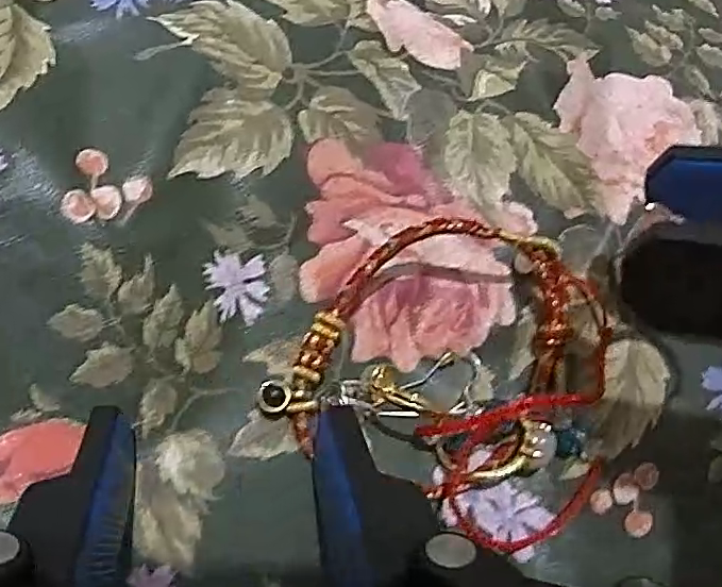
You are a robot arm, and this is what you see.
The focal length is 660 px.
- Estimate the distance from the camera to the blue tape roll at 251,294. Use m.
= Blue tape roll not visible
